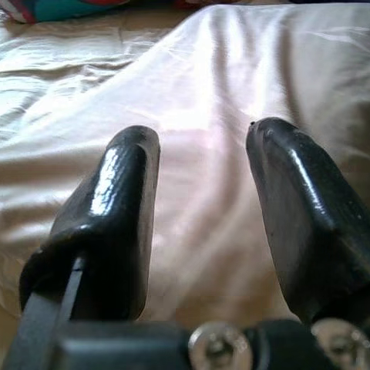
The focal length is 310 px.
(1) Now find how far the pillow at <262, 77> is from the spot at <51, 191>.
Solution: approx 24.8 centimeters
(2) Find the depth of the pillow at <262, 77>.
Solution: Roughly 34.2 centimeters.
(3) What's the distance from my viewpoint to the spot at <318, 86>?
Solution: 32.0 centimeters from the camera.
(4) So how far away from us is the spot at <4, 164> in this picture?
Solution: Close to 28.2 centimeters.
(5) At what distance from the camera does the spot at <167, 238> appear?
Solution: Close to 19.8 centimeters.
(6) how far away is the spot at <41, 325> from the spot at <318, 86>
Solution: 33.5 centimeters
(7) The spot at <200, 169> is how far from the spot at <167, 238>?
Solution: Straight line: 6.8 centimeters.
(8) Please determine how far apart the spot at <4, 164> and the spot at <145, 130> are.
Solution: Roughly 24.4 centimeters in a straight line.
